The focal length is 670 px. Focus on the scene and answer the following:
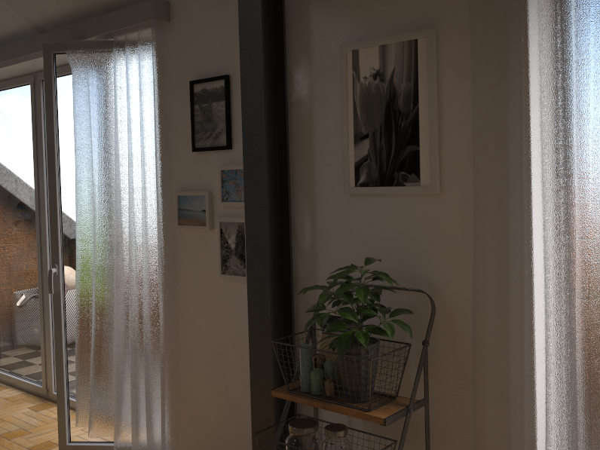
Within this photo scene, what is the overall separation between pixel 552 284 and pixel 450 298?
407 millimetres

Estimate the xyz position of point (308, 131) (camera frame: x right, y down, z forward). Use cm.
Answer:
(4, -38, 271)

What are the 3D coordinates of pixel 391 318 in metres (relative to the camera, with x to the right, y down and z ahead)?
(0.34, 0.35, 2.50)

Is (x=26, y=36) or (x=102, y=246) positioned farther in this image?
(x=26, y=36)

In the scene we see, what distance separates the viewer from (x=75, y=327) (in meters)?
3.70

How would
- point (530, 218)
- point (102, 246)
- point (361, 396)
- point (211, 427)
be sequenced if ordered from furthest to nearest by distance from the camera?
point (102, 246)
point (211, 427)
point (361, 396)
point (530, 218)

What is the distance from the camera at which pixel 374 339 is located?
232cm

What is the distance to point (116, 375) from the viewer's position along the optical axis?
11.7 ft

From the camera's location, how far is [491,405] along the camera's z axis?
2.20 m

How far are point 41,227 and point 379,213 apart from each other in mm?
2998

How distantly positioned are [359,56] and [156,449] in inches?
86.9

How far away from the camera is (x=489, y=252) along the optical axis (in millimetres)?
2157

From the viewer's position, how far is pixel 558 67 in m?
1.97

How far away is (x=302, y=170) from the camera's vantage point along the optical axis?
2743 mm

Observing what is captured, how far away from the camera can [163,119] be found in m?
3.29

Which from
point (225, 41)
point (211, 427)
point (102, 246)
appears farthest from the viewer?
point (102, 246)

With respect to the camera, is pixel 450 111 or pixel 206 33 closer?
pixel 450 111

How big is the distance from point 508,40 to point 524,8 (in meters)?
0.11

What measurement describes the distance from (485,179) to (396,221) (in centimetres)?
42

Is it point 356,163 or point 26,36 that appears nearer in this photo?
point 356,163

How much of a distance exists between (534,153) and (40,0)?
2.93m

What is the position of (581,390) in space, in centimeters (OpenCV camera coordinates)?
(82, 48, 194)

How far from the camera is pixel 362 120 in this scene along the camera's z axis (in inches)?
98.2
